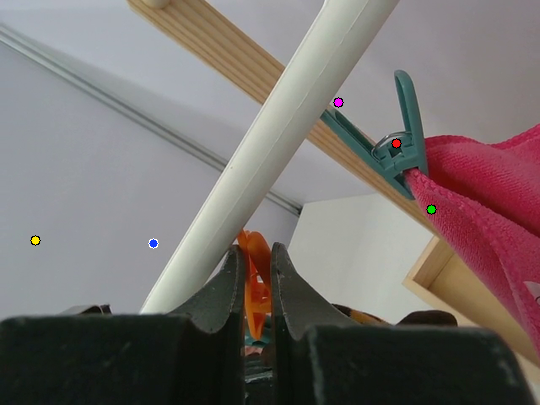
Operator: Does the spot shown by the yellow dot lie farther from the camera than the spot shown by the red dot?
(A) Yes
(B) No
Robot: (A)
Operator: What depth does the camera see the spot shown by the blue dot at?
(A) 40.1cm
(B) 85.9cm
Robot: (B)
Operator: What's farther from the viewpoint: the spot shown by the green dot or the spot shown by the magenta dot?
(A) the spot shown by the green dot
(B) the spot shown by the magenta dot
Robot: (B)
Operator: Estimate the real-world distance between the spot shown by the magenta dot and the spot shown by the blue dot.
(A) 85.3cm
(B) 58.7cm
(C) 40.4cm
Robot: (B)
